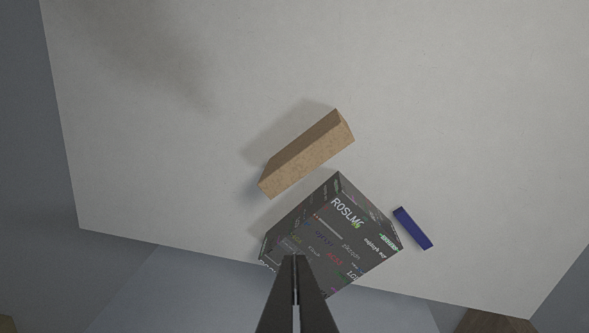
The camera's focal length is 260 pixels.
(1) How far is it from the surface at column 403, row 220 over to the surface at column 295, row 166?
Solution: 0.211m
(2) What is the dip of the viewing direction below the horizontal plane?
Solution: 67°
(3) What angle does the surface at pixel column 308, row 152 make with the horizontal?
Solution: 1°
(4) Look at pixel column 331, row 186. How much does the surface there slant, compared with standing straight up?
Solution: 0°
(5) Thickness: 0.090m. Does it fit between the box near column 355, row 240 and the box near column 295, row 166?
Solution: no
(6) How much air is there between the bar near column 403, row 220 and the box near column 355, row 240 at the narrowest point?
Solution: 0.011m
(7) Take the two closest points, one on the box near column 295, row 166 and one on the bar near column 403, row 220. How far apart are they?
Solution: 0.159m
